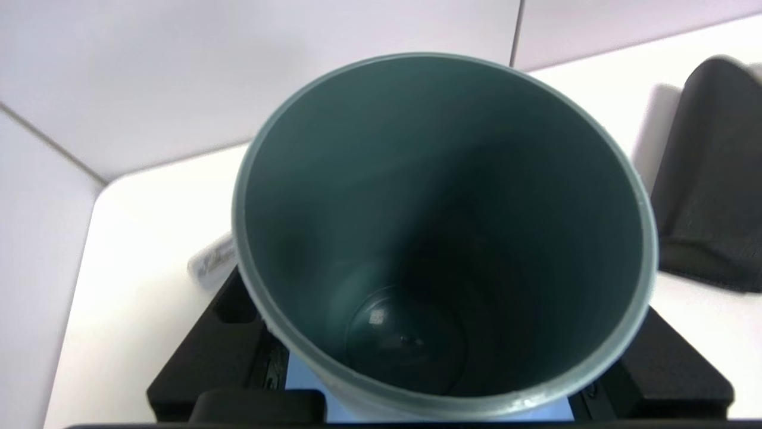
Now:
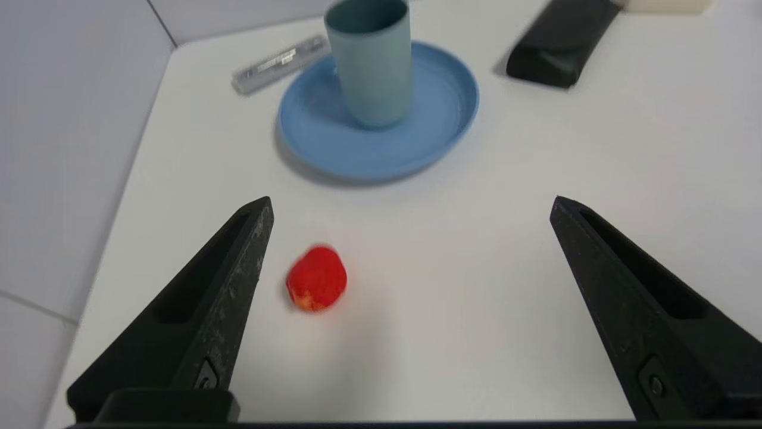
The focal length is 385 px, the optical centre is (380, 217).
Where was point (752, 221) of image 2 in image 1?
out of view
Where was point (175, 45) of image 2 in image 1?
[103, 183]
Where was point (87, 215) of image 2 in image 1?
out of view
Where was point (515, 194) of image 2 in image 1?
out of view
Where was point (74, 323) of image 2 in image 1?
out of view
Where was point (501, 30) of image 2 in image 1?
hidden
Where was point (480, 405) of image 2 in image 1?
out of view
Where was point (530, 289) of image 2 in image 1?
out of view
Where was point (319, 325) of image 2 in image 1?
out of view
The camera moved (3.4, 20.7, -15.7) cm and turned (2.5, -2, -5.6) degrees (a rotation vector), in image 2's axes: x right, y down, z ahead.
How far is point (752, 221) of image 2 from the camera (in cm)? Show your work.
Same point in image 1: out of view, so can't triangulate
Depth by eye ≈ 28.7 cm
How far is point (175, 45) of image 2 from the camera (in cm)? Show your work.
Same point in image 1: (103, 183)
Lens distortion: small
Corrected for the turn = (103, 183) rotated by (-2.5, 2, 5.6) degrees = (128, 175)
Disparity in y = 175 − 45 = 130 px
Pixels from centre = 175 − 217 = -42 px
Depth = (focal length × move down − pixels from centre × move ahead) / disparity = (385 × 20.7 − (-42) × (-15.7)) / 130 = (7969.5 − 659.4) / 130 = 7310.1 / 130 = 56.2 cm
